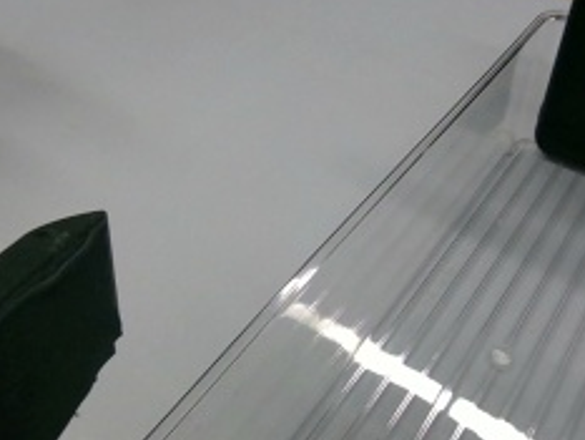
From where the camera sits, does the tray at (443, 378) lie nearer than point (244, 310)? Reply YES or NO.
YES

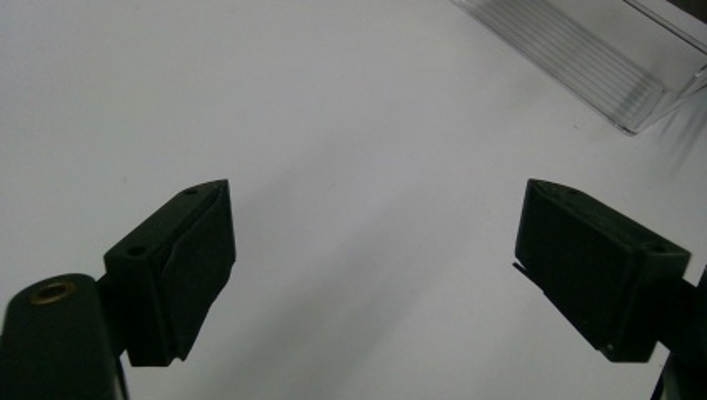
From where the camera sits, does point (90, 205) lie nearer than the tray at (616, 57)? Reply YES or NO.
YES

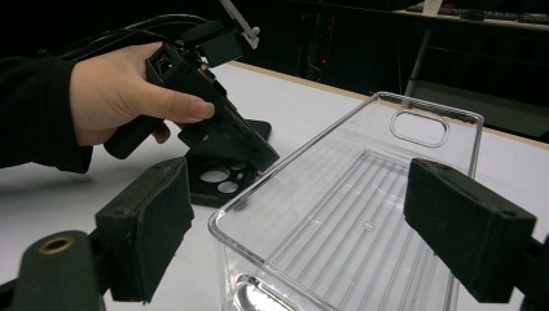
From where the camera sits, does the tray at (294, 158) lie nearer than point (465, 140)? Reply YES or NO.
YES

